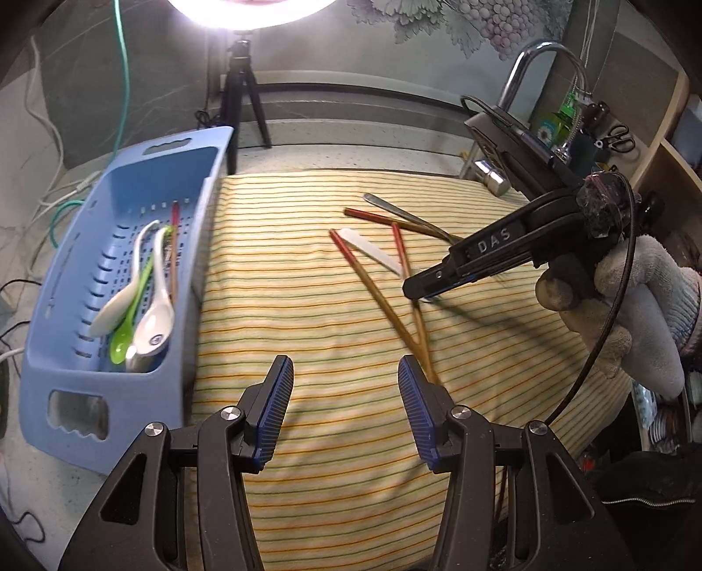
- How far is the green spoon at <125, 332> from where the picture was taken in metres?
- 0.187 metres
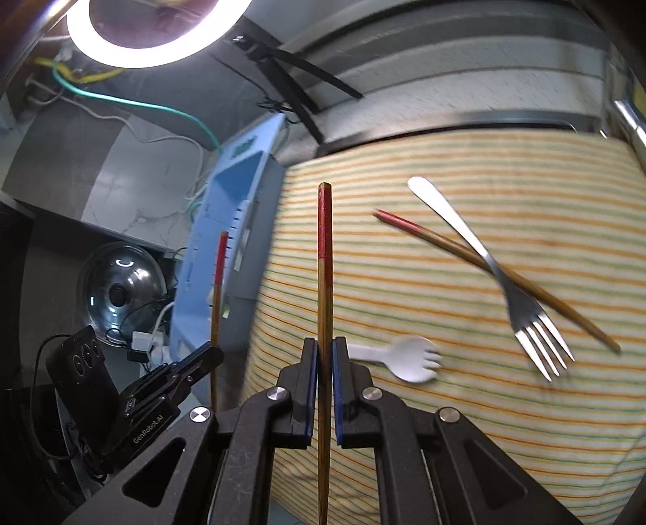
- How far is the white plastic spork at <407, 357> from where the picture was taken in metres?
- 0.163 metres
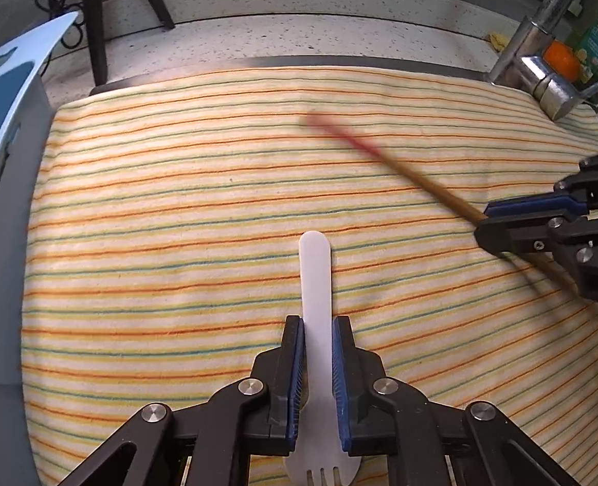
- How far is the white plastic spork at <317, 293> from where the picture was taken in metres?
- 0.129 metres
